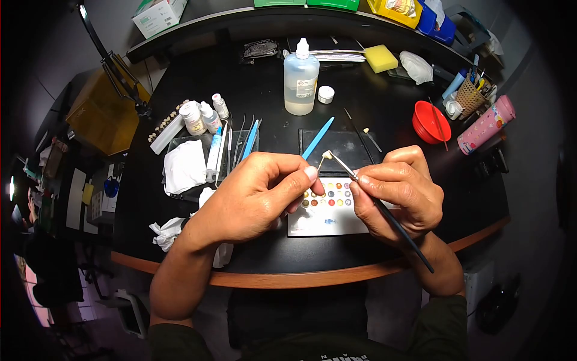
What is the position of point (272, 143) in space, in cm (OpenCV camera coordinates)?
(-3.0, -7.9, 32.8)

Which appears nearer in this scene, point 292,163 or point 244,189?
point 244,189

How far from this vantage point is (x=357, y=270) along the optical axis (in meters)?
0.254

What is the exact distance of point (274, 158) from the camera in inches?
6.80

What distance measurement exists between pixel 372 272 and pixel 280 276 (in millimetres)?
148

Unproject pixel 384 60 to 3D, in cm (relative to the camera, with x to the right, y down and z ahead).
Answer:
(26.6, -35.0, 37.1)

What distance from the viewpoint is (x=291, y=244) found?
271 mm

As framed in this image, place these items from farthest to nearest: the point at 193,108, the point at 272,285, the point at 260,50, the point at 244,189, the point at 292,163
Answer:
the point at 260,50 > the point at 193,108 > the point at 272,285 > the point at 292,163 > the point at 244,189

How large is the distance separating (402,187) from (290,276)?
20.4 cm

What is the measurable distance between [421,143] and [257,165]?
37.7 cm

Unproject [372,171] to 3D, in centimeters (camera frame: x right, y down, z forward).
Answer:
(7.8, -1.4, 16.1)

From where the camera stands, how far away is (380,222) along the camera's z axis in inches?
6.52

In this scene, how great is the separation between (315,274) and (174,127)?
0.401 meters

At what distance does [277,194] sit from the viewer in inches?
6.10

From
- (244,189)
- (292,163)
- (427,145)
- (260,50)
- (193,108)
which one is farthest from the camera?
(260,50)

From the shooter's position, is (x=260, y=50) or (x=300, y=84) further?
(x=260, y=50)

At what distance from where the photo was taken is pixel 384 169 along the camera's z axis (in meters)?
0.154

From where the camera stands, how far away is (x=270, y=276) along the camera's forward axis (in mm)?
255

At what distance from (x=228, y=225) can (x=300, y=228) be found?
0.145 m

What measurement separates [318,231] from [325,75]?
373mm

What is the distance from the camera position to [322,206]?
0.927 feet

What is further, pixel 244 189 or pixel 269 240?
pixel 269 240

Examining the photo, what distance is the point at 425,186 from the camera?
0.452 feet
